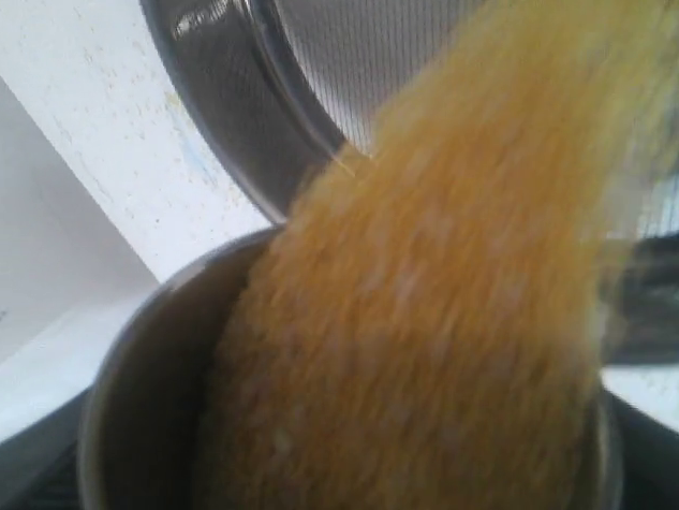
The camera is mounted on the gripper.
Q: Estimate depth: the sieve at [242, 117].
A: 187 millimeters.
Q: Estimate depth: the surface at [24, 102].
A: 402 millimeters.
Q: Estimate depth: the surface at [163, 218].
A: 370 millimeters.
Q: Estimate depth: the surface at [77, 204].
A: 464 millimeters.
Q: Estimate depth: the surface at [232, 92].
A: 186 millimeters.
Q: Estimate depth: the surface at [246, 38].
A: 190 millimeters.
